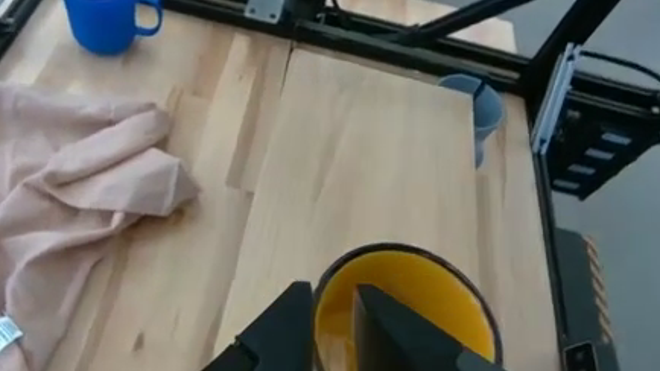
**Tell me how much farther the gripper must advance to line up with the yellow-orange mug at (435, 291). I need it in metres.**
0.177 m

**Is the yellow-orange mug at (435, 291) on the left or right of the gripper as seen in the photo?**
right

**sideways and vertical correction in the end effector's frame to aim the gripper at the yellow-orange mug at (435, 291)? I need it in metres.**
right 0.080 m and down 0.092 m

